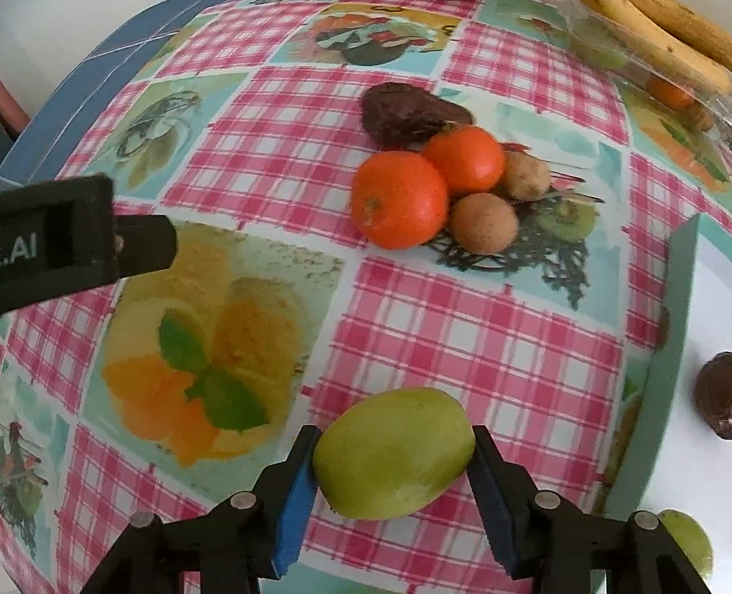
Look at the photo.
Q: i need the depth for the dark avocado near <410, 113>
A: roughly 145 mm
Q: Which is the more distant of the green mango near <393, 452> and the point at <284, 142>?
A: the point at <284, 142>
Q: How far does the camera sit from the point at <397, 281>?
A: roughly 145 mm
Q: how far is the dark avocado near <410, 113> from the green mango near <393, 452> in real life
A: roughly 140 mm
Q: the point at <397, 187> further from lens than the point at <246, 77>
(Y/N)
A: N
Q: Straight-line distance, the point at <284, 142> to the point at <397, 187>?
A: roughly 90 mm
